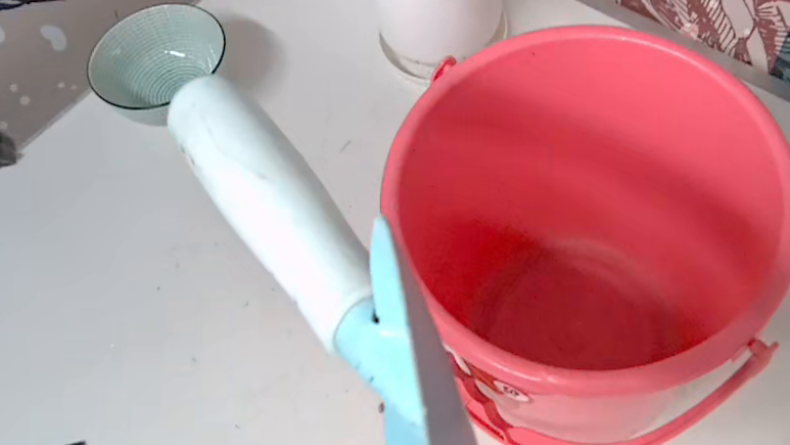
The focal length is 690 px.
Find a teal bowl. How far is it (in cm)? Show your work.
Position in the image: (164, 46)
Edge pixels: (108, 104), (201, 9)
Apparent size = sqrt((201 - 108)**2 + (104 - 9)**2) = 133 px
Actual size ~ 11.0 cm
Distance = focal length * actual size / apparent size = 690 * 11.0 / 133 = 57.1 cm
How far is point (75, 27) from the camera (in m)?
0.668
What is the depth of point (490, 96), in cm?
40.0
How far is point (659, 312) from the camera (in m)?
0.496
